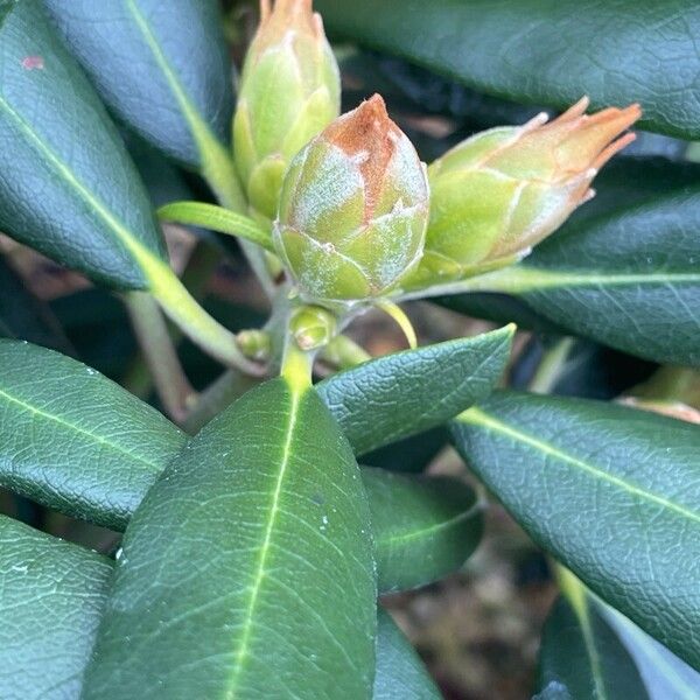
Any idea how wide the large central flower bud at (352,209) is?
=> 1.9 centimeters
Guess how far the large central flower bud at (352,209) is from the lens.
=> 19.5 centimeters
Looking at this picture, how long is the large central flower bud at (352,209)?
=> 2.7 centimeters
